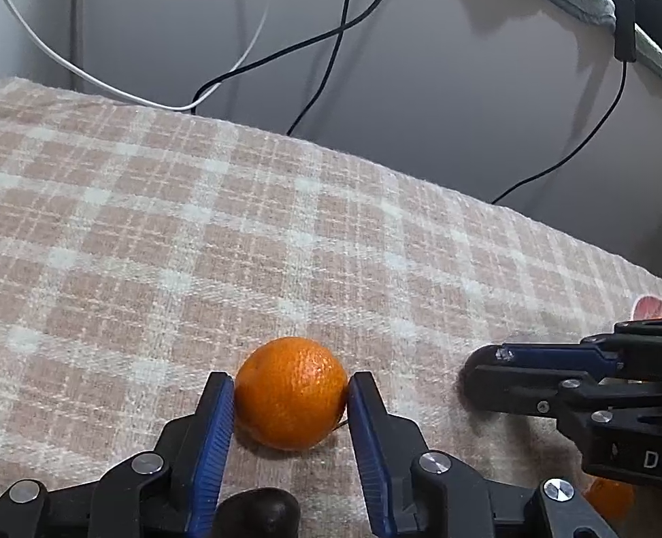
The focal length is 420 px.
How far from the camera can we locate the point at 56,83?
0.301 meters

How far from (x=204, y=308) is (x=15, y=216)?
95mm

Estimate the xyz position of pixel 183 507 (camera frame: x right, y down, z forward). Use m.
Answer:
(-0.027, 0.045, 0.067)

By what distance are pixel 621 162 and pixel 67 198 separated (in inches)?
22.32

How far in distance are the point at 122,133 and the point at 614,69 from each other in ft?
1.511

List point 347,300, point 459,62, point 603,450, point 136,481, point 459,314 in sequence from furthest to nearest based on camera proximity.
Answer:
1. point 459,62
2. point 459,314
3. point 347,300
4. point 603,450
5. point 136,481

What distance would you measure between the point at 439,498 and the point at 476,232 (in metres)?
0.209

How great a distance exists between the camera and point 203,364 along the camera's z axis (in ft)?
0.453

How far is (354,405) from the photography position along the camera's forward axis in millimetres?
110

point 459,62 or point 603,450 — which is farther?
point 459,62

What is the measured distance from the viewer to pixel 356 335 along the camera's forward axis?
6.69 inches

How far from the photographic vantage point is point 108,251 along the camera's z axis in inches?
5.92

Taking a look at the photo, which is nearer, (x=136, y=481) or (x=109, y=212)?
(x=136, y=481)

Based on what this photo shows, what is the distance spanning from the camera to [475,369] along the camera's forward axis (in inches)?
6.43

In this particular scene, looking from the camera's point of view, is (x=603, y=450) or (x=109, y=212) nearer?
(x=603, y=450)

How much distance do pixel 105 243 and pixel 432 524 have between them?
0.498 ft

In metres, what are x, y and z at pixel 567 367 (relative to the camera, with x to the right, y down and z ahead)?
(0.103, 0.041, 0.157)

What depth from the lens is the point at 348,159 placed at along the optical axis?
0.243 meters

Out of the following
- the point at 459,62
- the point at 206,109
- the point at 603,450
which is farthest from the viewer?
the point at 206,109

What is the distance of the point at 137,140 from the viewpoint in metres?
0.195

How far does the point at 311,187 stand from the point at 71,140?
0.429 ft

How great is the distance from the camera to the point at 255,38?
324mm

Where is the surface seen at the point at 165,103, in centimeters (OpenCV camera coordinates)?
(-15.9, -16.4, 36.6)
